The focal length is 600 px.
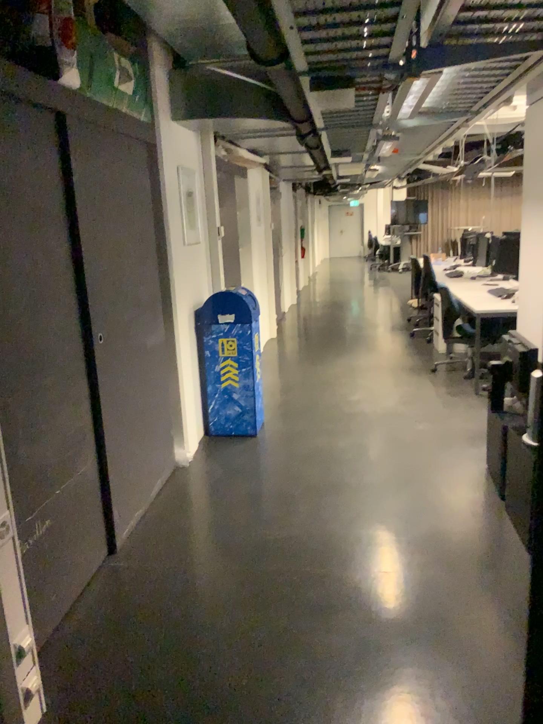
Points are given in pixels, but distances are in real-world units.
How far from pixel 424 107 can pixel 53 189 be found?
2165 millimetres

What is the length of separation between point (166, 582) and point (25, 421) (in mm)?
1007

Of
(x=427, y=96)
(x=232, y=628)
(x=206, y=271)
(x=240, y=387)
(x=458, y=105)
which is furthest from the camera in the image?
(x=206, y=271)

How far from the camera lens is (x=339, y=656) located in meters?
2.17

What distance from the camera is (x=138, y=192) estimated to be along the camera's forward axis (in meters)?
3.35

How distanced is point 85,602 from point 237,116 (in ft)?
9.99

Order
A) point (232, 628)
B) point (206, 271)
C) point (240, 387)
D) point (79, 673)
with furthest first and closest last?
point (206, 271), point (240, 387), point (232, 628), point (79, 673)

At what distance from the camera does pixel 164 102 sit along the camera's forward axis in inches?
139

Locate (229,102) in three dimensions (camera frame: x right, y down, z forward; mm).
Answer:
(-266, -1626, 3877)

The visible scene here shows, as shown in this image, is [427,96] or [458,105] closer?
[427,96]

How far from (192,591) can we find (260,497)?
917mm

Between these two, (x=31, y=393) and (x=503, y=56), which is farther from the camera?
(x=503, y=56)

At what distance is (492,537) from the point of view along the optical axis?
114 inches

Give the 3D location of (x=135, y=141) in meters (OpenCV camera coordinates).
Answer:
(-0.74, -1.17, 3.30)

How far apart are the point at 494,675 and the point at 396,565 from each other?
0.69 metres

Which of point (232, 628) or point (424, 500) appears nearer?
point (232, 628)

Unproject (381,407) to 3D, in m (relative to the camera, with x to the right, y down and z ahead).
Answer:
(0.91, 0.43, 4.89)

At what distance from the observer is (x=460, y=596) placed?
246 cm

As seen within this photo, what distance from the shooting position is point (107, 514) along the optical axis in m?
2.86

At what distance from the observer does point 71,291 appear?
2553mm

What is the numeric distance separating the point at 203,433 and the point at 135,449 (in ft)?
4.14

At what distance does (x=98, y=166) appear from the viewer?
9.22 ft

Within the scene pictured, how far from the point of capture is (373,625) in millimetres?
2318
